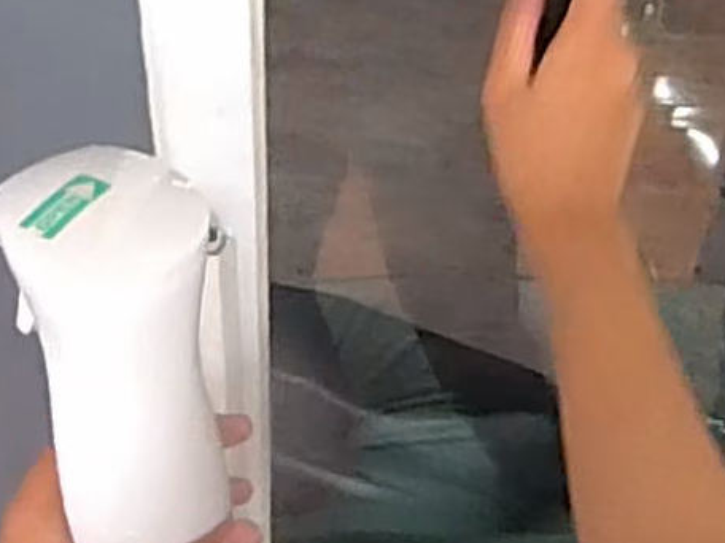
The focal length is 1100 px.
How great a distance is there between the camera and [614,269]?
1.589 ft

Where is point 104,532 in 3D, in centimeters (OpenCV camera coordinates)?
(-8.3, 8.3, 34.5)

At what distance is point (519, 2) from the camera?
49.9 centimetres

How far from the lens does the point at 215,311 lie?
0.62 metres

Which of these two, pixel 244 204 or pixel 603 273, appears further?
pixel 244 204

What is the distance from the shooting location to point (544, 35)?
1.627 feet

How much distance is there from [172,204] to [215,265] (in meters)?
0.30

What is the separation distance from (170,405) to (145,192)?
0.07 metres

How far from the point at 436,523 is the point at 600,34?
5.645ft

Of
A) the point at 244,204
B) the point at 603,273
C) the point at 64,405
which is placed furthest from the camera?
the point at 244,204

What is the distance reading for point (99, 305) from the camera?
28.9 centimetres

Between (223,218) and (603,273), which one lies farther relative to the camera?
(223,218)

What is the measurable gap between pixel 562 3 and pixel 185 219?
0.26m

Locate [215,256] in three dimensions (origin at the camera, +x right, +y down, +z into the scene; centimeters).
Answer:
(-7.9, -0.8, 59.4)

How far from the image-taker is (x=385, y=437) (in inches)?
79.22

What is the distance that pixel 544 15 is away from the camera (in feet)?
1.62

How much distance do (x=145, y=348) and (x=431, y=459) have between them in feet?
5.83

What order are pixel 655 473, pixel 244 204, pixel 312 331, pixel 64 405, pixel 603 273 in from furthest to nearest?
pixel 312 331
pixel 244 204
pixel 603 273
pixel 655 473
pixel 64 405

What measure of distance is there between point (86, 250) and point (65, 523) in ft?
0.37

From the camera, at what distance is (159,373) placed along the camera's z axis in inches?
12.18

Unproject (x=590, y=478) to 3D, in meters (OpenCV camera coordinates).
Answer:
(0.093, 0.084, 0.440)

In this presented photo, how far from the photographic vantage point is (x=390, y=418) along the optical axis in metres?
2.00

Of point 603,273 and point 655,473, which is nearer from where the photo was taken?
point 655,473
